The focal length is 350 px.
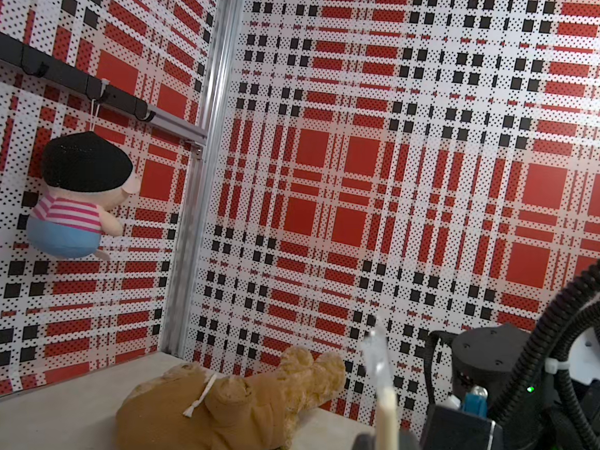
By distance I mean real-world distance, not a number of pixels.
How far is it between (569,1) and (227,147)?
75.4 cm

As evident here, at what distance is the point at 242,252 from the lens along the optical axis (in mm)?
850

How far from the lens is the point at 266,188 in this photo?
833 mm

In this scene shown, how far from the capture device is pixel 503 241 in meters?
0.598

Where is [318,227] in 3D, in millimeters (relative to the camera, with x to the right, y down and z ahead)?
(47, 6, 773)

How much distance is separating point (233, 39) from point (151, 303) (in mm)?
585

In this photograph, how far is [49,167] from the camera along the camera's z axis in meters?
0.598

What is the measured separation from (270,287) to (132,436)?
1.302ft

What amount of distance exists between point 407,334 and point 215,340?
45.3 centimetres

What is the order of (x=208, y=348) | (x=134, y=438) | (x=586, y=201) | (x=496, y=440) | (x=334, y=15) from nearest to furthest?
1. (x=496, y=440)
2. (x=134, y=438)
3. (x=586, y=201)
4. (x=334, y=15)
5. (x=208, y=348)

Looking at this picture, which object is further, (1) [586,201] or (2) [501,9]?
(2) [501,9]

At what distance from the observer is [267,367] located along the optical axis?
80.3 cm

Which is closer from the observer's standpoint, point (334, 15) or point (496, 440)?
point (496, 440)

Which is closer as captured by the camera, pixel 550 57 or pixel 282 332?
pixel 550 57

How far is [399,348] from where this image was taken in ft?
2.217

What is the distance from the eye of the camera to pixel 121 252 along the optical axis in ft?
2.552

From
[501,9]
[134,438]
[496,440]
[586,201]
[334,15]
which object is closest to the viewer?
[496,440]

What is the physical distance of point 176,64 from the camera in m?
0.808

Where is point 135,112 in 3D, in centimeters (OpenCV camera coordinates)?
(-27.1, -17.9, 71.0)

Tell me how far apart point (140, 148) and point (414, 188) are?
53.5 centimetres

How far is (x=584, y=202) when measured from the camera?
541mm

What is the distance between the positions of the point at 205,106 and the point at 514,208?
0.699 m

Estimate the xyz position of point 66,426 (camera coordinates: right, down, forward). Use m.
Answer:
(-0.308, 0.260, 0.544)
